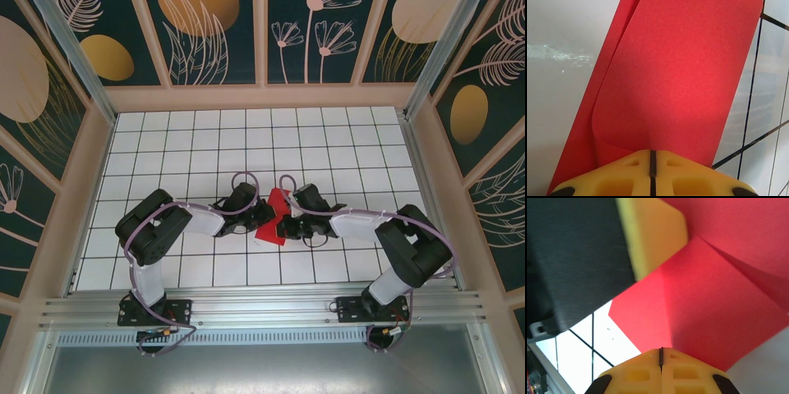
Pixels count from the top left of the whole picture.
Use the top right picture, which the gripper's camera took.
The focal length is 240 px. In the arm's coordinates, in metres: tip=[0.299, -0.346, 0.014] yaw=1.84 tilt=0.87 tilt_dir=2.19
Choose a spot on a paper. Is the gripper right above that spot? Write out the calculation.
Paper: pixel (687, 50)
Spot straight below the gripper: (644, 156)
Error right in the picture ~ 0.026 m
Error up in the picture ~ 0.042 m
Picture right, in the arm's axes = (cos(yaw), sin(yaw)) = (cos(1.84), sin(1.84)) = (-0.266, 0.964)
Picture up, in the arm's axes = (-sin(yaw), cos(yaw)) = (-0.964, -0.266)
Move = error right * picture right + error up * picture up = 0.026 * (-0.266, 0.964) + 0.042 * (-0.964, -0.266) = (-0.047, 0.014) m
Target = tip + move = (0.299, -0.346) + (-0.047, 0.014) = (0.252, -0.332) m
Distance to move = sqrt((-0.047)**2 + 0.014**2) = 0.049 m
Lined up (within 0.02 m)? 0.049 >= 0.02, so no
